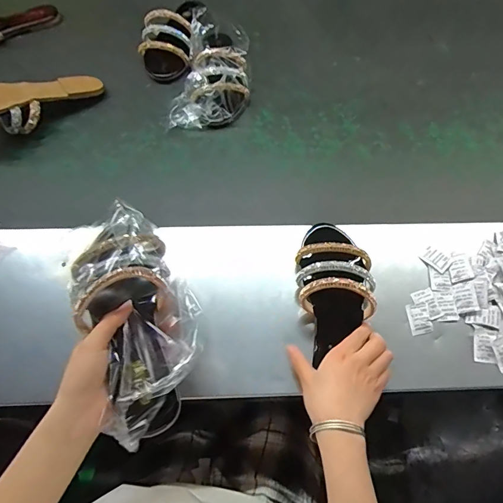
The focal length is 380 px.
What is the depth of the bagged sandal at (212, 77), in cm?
68.0
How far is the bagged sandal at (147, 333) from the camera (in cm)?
38.9
